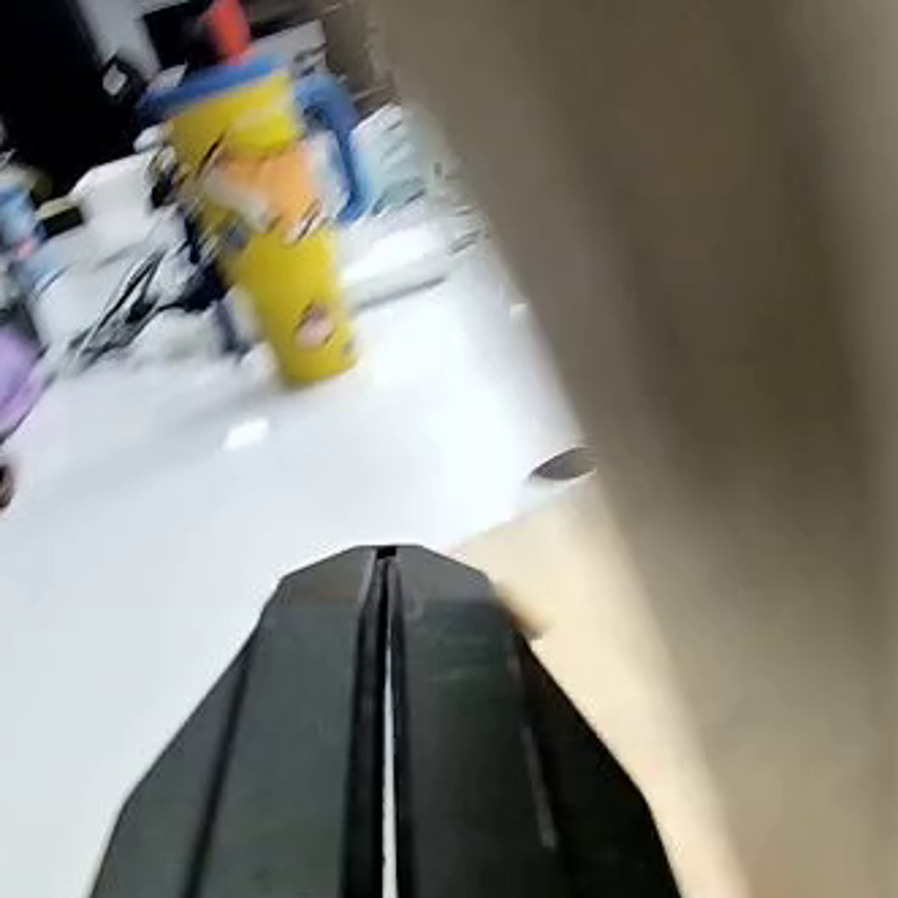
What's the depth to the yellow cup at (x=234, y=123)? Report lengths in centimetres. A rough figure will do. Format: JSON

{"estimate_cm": 51}

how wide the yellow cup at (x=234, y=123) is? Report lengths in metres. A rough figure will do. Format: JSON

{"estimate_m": 0.08}

